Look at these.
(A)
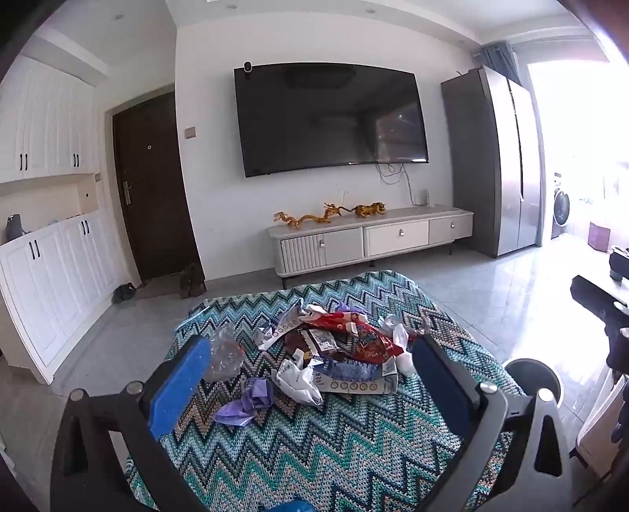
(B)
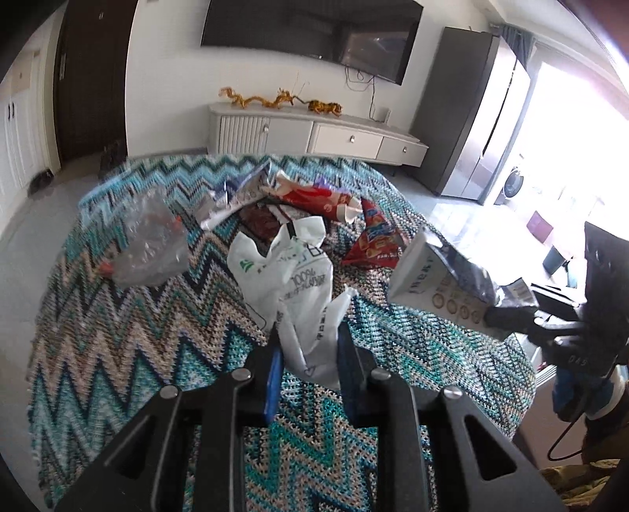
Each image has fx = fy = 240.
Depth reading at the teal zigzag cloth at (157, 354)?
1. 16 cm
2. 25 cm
1
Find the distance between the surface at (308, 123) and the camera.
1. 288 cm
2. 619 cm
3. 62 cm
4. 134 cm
4
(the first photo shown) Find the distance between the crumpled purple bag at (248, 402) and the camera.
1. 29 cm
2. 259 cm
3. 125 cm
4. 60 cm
1
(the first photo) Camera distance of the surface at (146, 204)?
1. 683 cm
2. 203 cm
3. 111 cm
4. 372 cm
2
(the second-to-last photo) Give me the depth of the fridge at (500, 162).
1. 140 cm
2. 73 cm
1
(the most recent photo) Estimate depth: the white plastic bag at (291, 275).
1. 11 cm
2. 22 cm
1
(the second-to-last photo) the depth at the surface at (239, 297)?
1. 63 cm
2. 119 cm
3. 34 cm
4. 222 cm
1
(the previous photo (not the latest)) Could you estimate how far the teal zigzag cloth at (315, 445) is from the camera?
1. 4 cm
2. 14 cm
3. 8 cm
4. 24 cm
4
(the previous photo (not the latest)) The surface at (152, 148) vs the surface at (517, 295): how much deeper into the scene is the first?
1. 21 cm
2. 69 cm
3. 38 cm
2
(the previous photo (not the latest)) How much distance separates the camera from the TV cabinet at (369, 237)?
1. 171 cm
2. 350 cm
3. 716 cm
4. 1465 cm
1
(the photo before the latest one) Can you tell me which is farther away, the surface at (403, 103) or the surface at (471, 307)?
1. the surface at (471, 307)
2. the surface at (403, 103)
2
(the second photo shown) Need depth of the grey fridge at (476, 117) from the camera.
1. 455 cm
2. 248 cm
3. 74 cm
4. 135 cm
4
